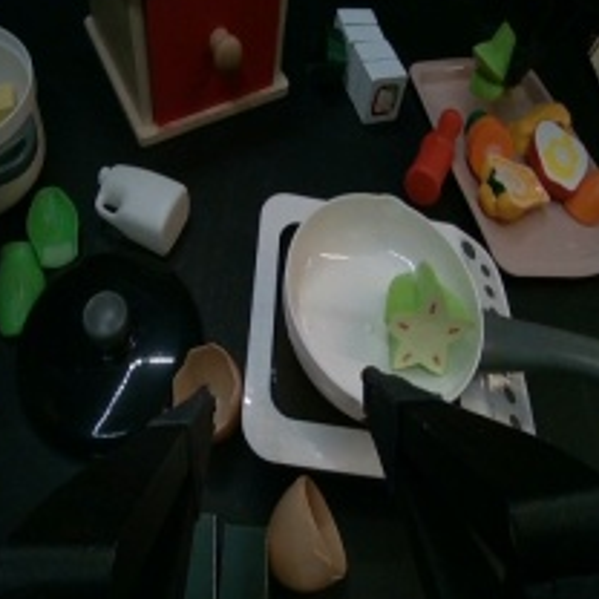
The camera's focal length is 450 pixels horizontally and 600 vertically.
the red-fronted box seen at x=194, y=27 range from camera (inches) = 14.9
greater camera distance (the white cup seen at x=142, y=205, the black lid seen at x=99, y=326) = white cup
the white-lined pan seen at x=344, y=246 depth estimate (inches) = 13.3
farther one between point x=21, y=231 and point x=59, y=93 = point x=59, y=93
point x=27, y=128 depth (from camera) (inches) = 13.4
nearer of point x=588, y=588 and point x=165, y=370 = point x=588, y=588
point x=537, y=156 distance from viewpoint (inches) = 17.8
